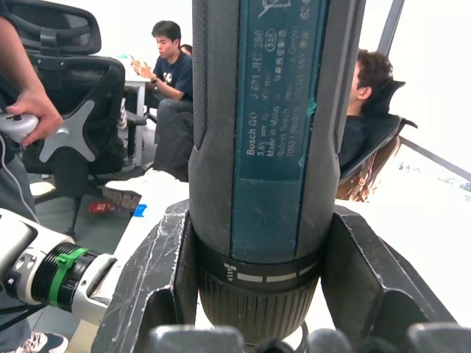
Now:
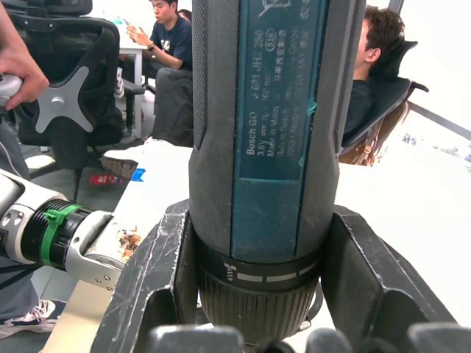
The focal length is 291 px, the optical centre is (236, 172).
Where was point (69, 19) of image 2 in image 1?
[79, 58]
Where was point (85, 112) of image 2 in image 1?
[88, 143]
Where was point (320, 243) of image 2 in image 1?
on the gripper
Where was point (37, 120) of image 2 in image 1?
[41, 150]
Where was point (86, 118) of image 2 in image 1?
[89, 148]
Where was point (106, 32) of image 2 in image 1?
[113, 69]
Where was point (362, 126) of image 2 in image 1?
[356, 159]
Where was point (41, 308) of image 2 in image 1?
[33, 341]
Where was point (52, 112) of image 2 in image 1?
[57, 143]
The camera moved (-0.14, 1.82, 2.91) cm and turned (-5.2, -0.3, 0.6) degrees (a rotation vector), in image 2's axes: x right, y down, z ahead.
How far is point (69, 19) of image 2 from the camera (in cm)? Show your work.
In image 1: (79, 58)
Lens distortion: small
Corrected for the turn = (79, 58) rotated by (5.2, 0.3, -0.6) degrees = (73, 28)
Shift in y = 28 − 19 = 9 px, too small to triangulate
Estimated depth ≈ 96.0 cm
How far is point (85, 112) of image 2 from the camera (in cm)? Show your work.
In image 1: (88, 143)
Lens distortion: small
Corrected for the turn = (88, 143) rotated by (5.2, 0.3, -0.6) degrees = (88, 118)
Shift in y = 118 − 112 = 6 px, too small to triangulate
Estimated depth ≈ 120.3 cm
